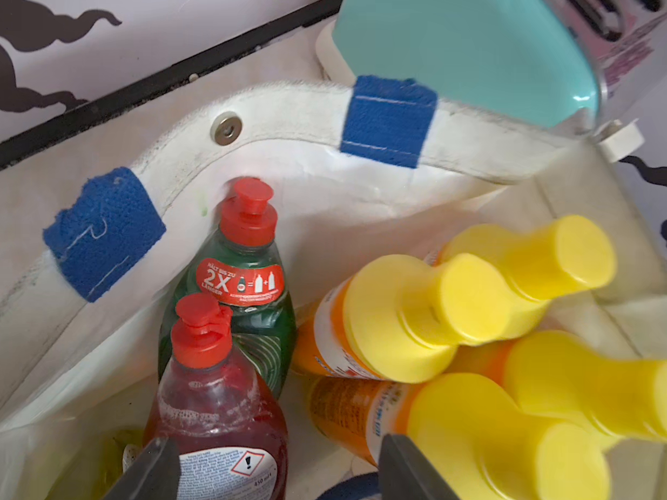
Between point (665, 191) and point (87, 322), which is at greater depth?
Point (665, 191).
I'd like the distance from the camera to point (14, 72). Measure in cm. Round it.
Around 28 cm.
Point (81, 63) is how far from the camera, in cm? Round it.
Around 32 cm.
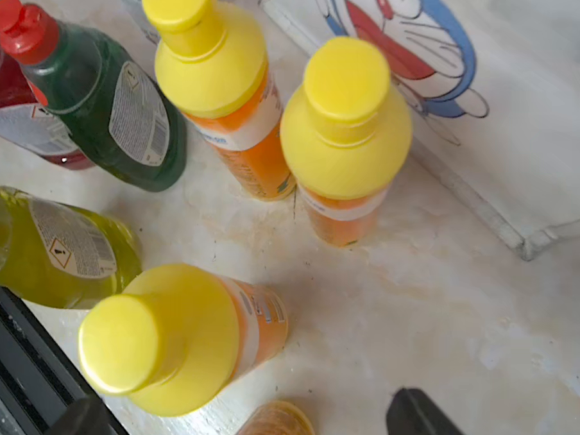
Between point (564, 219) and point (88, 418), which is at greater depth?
Point (564, 219).
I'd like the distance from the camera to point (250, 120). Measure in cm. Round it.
Around 22 cm.
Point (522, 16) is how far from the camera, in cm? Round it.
Around 17 cm.
